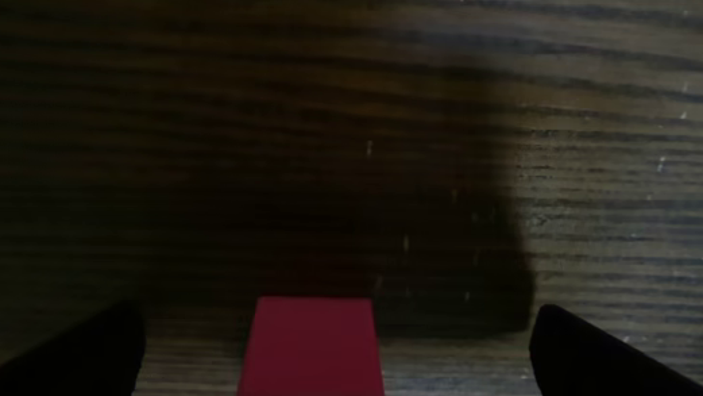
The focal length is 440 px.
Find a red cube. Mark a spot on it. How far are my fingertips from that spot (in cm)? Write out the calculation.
Where the fingertips would meet: pixel (332, 330), depth ≈ 9.6 cm
Red cube: pixel (312, 357), depth ≈ 8.4 cm
Ahead = object depth - fingertip depth = 8.4 - 9.6 = -1.2 cm
Right of the fingertips ≈ -0.4 cm
Down from the fingertips ≈ 0.0 cm
Distance = √(ahead² + right² + down²) = √((-1.2)² + (-0.4)² + 0.0²) = 1.3 cm
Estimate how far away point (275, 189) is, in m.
0.091
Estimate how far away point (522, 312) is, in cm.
10.1
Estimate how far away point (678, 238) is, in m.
0.095
